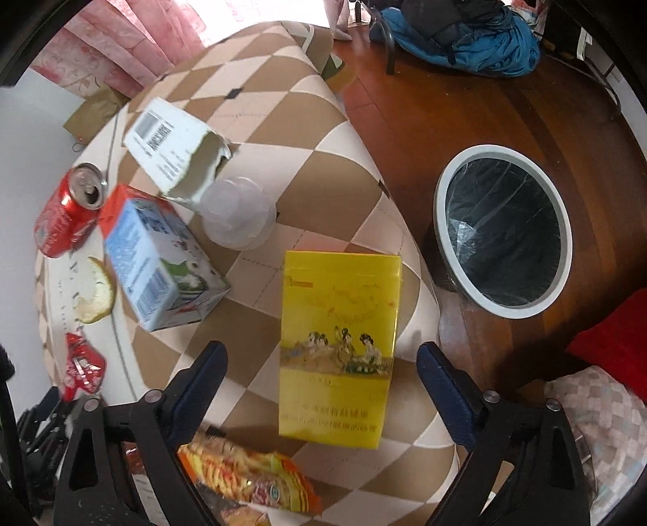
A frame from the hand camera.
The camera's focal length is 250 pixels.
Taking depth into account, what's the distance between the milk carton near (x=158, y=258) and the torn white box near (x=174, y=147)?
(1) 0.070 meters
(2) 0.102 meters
(1)
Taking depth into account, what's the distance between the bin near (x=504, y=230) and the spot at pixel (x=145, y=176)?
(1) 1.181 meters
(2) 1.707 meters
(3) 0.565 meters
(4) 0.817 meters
(3)
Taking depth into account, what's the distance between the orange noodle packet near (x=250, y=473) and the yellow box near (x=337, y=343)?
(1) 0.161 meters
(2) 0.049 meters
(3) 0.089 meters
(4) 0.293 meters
(3)
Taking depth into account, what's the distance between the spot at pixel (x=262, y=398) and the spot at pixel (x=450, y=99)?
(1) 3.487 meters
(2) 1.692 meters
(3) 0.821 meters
(3)
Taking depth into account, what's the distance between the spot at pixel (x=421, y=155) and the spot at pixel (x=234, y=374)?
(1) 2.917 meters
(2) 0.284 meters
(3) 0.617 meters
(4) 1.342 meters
(3)
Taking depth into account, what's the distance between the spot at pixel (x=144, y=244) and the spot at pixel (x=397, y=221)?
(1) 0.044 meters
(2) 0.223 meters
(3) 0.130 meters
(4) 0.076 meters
(3)
